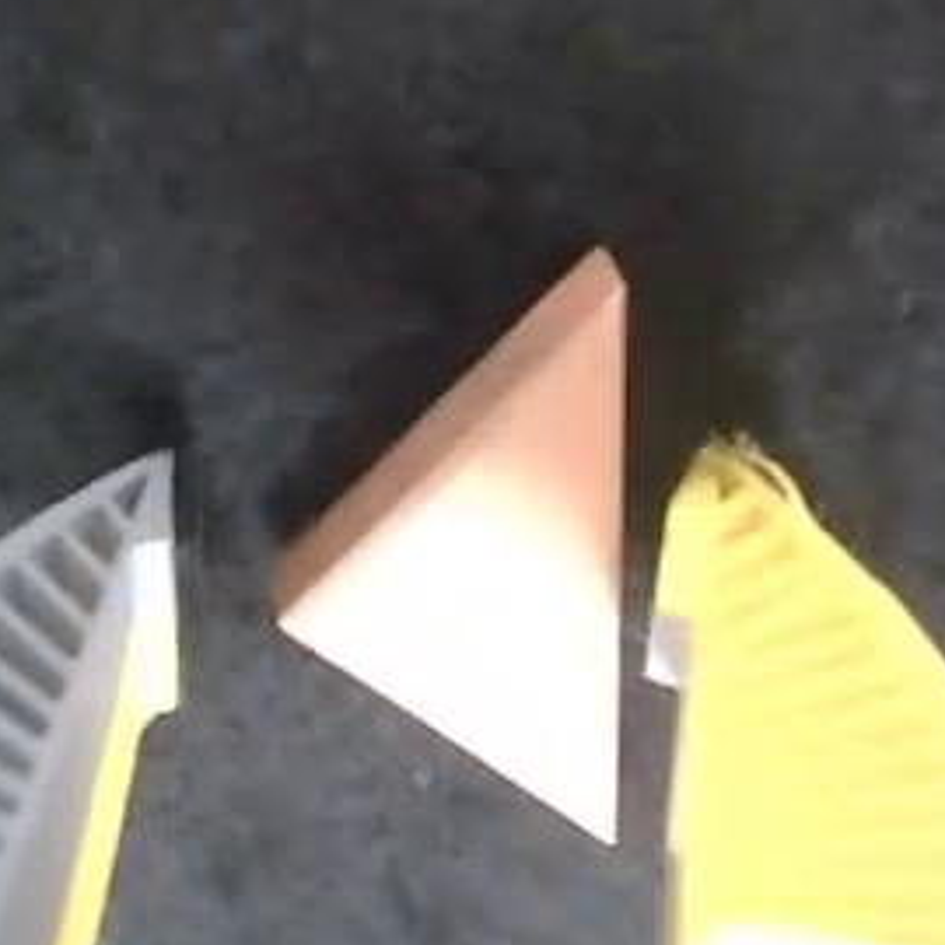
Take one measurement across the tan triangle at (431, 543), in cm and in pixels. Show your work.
Real size ~ 2.4 cm
Opposite edges: (296, 541), (621, 546)
Size in pixels = sqrt((621 - 296)**2 + (546 - 541)**2) = 325 px
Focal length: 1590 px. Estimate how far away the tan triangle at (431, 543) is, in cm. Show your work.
Depth = focal length * real size / size in pixels = 1590 * 2.4 / 325 = 11.7 cm
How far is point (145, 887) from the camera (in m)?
0.131
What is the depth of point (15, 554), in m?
0.108
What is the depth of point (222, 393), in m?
0.113
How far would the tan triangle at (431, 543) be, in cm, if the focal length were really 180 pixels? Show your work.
Depth = focal length * real size / size in pixels = 180 * 2.4 / 325 = 1.3 cm
